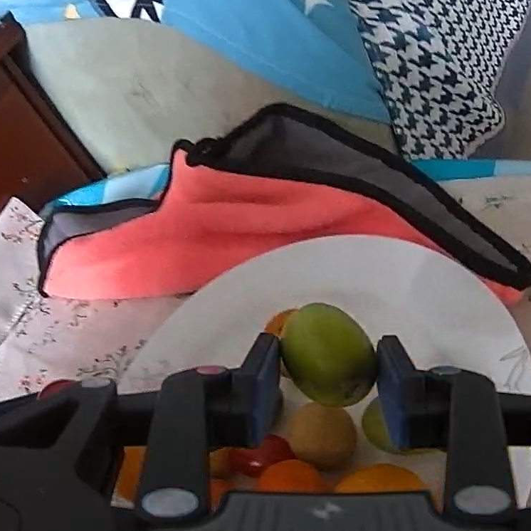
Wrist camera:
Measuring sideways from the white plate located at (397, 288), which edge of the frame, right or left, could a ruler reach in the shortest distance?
right
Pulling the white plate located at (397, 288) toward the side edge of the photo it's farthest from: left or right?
left
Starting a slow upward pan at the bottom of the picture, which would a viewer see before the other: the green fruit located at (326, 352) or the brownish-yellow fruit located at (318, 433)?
the brownish-yellow fruit
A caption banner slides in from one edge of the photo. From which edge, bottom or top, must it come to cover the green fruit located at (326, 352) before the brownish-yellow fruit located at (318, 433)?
top
